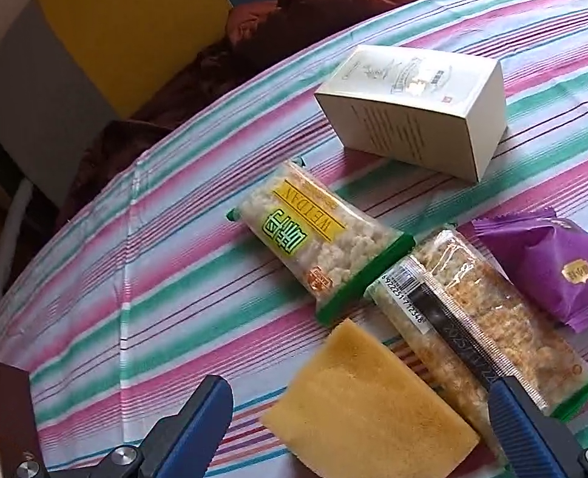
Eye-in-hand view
At what distance from the camera does the spot at pixel (x=54, y=352) appear?
[a] 22.7 in
[b] 41.4 in
[c] 12.5 in
Answer:
c
Estimate the distance that separates the spot at pixel (x=163, y=24) and the spot at pixel (x=162, y=285).
[a] 266.2 in
[b] 126.0 in
[c] 59.7 in
[d] 28.2 in
Answer:
d
Given the spot at pixel (x=306, y=262) and the spot at pixel (x=163, y=24), return the one closer to the camera.
[a] the spot at pixel (x=306, y=262)
[b] the spot at pixel (x=163, y=24)
Answer:
a
The spot at pixel (x=434, y=185) to the spot at pixel (x=306, y=262), how far?
[a] 6.4 in
[b] 3.3 in
Answer:
b
